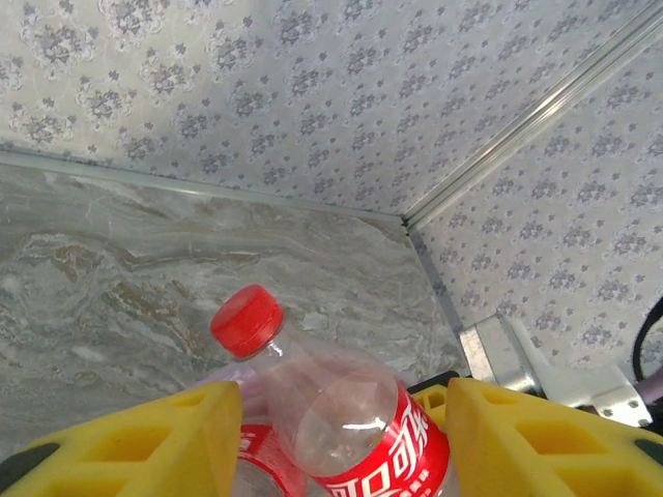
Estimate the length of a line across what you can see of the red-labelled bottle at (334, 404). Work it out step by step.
Physical span ~ 6.0 cm
Endpoints: (284, 450), (379, 364)
Span in pixels = sqrt((379 - 284)**2 + (450 - 364)**2) = 128 px
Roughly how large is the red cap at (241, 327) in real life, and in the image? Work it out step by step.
Physical span ~ 2.9 cm
Endpoints: (223, 346), (273, 296)
Span in pixels = sqrt((273 - 223)**2 + (346 - 296)**2) = 71 px
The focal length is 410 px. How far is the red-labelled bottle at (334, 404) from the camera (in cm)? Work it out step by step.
Distance = focal length * physical span / span in pixels = 410 * 6.0 / 128 = 19.2 cm
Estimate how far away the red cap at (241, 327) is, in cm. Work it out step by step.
Distance = focal length * physical span / span in pixels = 410 * 2.9 / 71 = 16.7 cm
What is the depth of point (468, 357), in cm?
18.5
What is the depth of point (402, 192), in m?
0.95
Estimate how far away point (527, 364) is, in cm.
16.9
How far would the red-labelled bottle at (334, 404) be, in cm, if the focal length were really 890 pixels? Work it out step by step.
Distance = focal length * physical span / span in pixels = 890 * 6.0 / 128 = 41.7 cm
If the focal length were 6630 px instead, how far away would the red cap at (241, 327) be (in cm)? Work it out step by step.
Distance = focal length * physical span / span in pixels = 6630 * 2.9 / 71 = 270.8 cm
